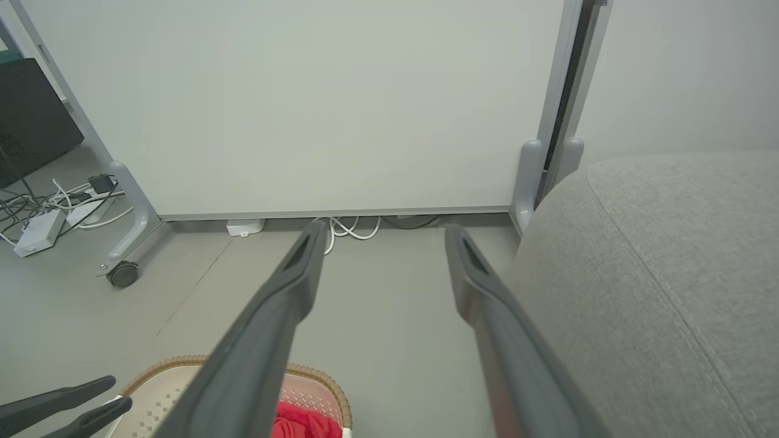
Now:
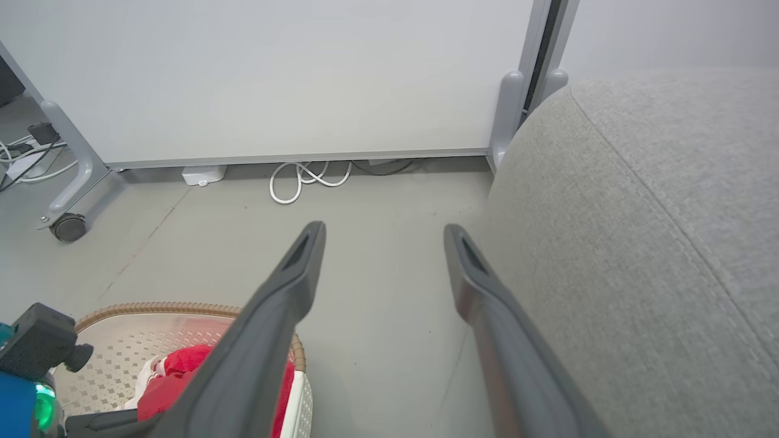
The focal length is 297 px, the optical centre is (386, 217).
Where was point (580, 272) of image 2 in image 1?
[603, 351]
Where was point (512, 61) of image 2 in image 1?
[530, 129]
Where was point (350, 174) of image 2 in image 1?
[380, 228]
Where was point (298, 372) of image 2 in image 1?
[346, 429]
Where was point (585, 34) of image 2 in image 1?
[598, 106]
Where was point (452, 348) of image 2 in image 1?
[483, 407]
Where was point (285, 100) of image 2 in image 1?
[324, 164]
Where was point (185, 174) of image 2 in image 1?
[229, 226]
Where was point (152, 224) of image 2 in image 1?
[197, 273]
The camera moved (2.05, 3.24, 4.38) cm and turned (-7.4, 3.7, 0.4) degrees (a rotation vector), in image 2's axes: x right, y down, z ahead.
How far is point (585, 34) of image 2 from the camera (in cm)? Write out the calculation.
Same point in image 1: (598, 106)
Lens distortion: too large to triangulate
Depth by eye ≈ 48.8 cm
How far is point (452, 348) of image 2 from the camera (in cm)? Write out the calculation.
Same point in image 1: (483, 407)
Lens distortion: small
Corrected for the turn = (483, 407) rotated by (7.4, -3.7, -0.4) degrees = (457, 353)
Disparity in x = 457 - 452 = 5 px, too small to triangulate
Depth by eye ≈ 43.9 cm
